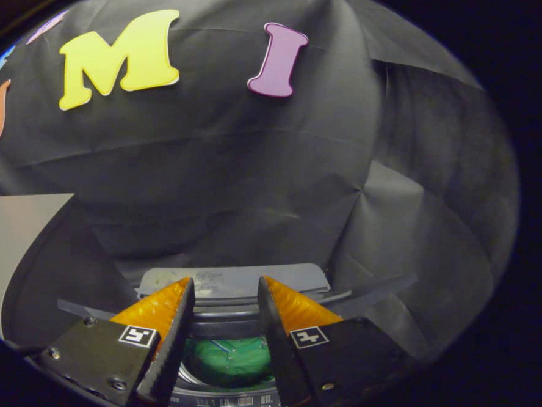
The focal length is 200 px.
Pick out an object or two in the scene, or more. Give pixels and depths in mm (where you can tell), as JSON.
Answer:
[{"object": "black cloth wall", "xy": [214, 176], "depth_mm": 590}, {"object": "clothes", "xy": [231, 361]}]

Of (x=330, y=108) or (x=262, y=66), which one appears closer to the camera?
(x=262, y=66)

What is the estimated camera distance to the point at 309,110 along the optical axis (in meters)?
0.52

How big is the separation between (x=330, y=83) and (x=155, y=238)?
0.89 metres

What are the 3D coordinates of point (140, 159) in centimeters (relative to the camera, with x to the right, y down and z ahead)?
(-36.4, -14.8, 45.4)

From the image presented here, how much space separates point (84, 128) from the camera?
0.31 m

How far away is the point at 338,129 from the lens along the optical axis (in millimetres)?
534

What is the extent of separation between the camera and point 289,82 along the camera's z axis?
45.4cm

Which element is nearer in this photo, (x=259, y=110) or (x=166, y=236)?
(x=259, y=110)

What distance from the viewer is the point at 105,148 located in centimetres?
38.4

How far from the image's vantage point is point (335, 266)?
0.74 meters

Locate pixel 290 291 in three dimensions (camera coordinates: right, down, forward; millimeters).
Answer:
(16, 68, 121)

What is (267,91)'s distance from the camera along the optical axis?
455 millimetres

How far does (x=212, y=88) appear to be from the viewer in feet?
1.30

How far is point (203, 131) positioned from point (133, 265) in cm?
80.1

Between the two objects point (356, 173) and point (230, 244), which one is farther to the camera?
point (230, 244)

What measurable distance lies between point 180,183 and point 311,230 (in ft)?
1.72

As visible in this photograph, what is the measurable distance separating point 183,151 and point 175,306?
508mm
